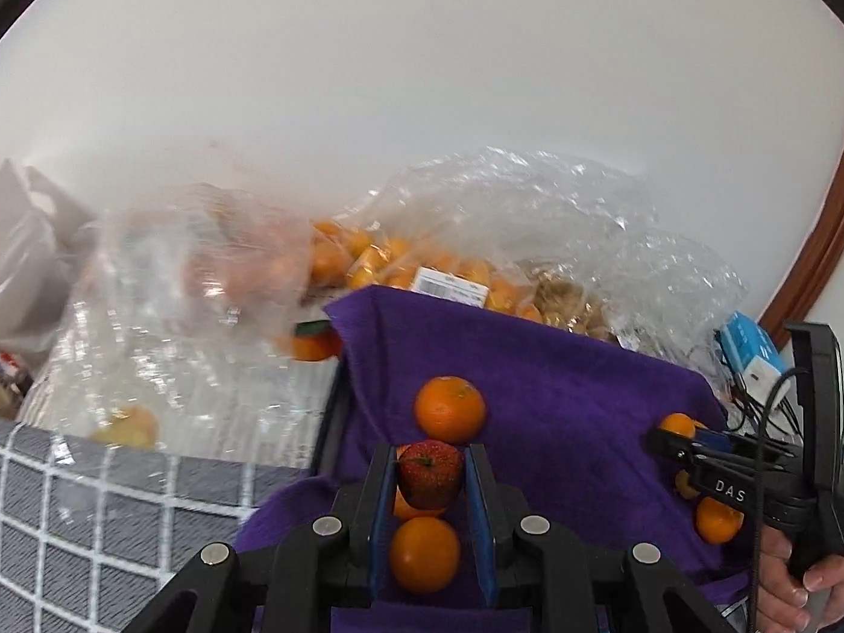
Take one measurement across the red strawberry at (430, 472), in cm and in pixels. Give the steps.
Actual size ≈ 2.4 cm
Edges: (430, 439), (430, 512)
Size in pixels = 512 − 439 = 73 px
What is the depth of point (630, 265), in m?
0.331
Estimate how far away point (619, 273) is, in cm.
33.1
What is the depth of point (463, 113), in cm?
28.4
